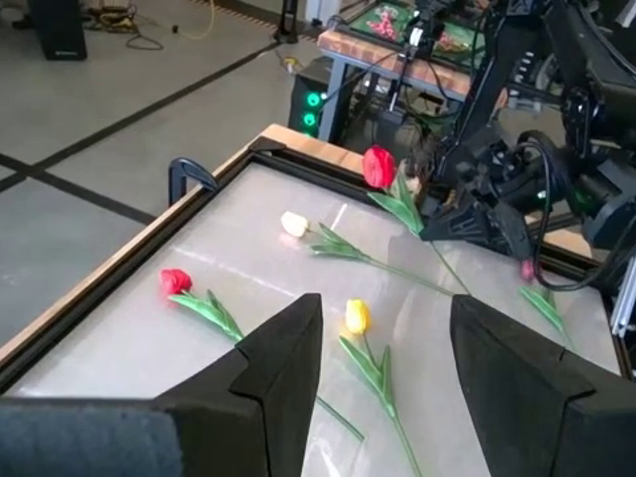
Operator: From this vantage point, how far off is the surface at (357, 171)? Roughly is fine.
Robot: Roughly 0.9 m
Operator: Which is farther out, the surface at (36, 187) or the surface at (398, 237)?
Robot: The surface at (36, 187)
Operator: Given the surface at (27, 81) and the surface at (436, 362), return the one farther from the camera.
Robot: The surface at (27, 81)
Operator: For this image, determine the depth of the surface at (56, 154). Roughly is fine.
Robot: Roughly 2.2 m
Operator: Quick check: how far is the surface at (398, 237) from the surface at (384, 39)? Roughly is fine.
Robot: Roughly 1.3 m
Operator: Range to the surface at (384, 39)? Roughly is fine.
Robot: Roughly 1.8 m
